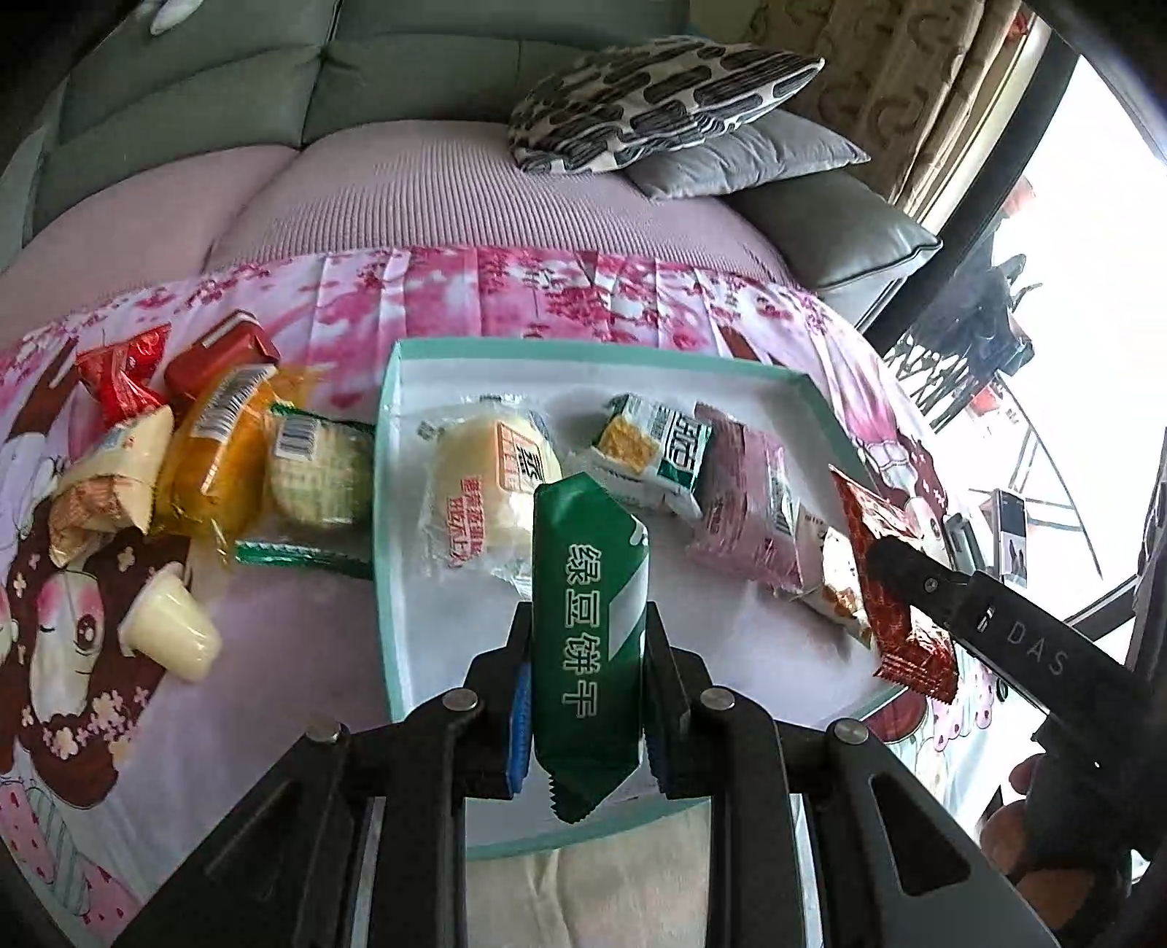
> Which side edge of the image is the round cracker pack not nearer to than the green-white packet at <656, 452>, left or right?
right
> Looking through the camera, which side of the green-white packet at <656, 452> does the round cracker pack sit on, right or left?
left
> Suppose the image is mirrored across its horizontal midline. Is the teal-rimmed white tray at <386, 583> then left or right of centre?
left
